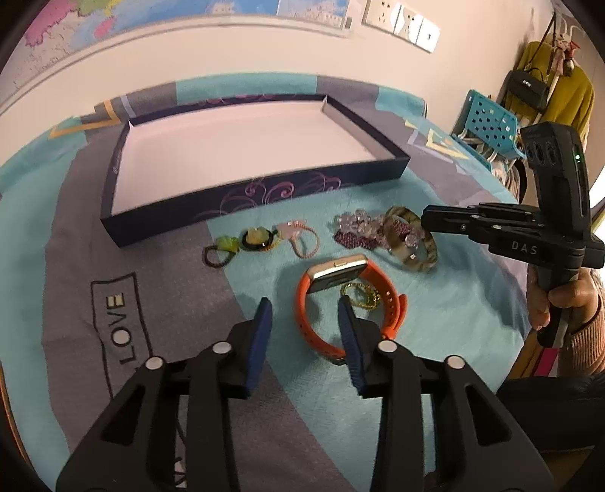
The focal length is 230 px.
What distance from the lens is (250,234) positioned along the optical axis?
0.520 feet

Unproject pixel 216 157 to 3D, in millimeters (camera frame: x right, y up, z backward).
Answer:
(-90, 88, -215)

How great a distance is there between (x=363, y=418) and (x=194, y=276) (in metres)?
0.139

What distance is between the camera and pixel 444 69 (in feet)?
1.482

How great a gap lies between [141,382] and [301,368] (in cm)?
9.0

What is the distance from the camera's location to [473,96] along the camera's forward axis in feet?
1.852

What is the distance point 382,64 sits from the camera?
1.304ft

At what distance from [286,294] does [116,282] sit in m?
0.123

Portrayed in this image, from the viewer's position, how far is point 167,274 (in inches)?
5.37

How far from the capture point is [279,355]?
4.81 inches

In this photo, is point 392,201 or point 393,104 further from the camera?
point 393,104

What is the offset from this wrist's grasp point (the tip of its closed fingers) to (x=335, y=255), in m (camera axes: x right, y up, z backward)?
(0.024, 0.026, -0.042)

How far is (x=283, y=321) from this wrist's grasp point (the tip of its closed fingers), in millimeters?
18

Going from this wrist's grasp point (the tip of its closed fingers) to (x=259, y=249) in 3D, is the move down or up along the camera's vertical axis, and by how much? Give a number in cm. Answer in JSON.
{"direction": "up", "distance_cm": 3.1}

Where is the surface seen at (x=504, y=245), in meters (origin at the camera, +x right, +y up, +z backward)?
(0.139, -0.001, -0.117)

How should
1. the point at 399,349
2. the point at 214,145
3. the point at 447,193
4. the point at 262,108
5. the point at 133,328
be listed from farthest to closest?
the point at 262,108 → the point at 447,193 → the point at 214,145 → the point at 133,328 → the point at 399,349

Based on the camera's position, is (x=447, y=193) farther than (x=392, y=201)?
Yes

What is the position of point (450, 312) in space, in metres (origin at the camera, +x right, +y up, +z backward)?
(0.119, -0.056, -0.157)

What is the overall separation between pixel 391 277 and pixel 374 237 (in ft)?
0.117

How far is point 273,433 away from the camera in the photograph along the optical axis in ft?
0.304

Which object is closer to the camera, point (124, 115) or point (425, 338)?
point (425, 338)

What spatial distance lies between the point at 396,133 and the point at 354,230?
0.869 feet

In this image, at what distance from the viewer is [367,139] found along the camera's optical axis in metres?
0.280

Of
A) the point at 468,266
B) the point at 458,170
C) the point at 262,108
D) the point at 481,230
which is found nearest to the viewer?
the point at 481,230

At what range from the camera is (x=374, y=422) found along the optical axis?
0.339 ft

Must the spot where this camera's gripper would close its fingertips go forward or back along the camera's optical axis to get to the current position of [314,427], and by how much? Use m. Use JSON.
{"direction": "back", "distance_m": 0.032}

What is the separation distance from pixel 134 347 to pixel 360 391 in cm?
12.8
